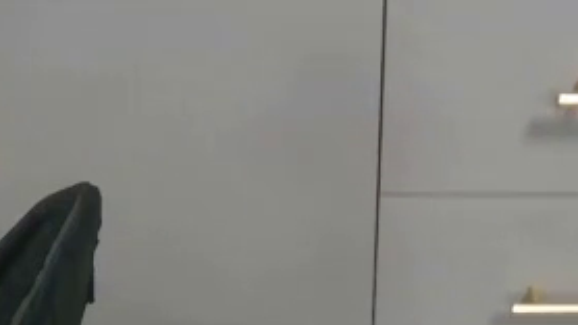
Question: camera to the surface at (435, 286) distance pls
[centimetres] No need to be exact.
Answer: About 59 cm

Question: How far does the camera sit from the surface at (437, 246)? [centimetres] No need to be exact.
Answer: About 56 cm

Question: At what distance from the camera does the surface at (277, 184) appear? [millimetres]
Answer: About 534 mm

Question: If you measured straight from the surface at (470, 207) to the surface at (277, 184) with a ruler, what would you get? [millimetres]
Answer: About 154 mm

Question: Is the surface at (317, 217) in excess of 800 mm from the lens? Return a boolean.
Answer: False

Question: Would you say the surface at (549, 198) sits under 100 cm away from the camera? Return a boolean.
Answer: True

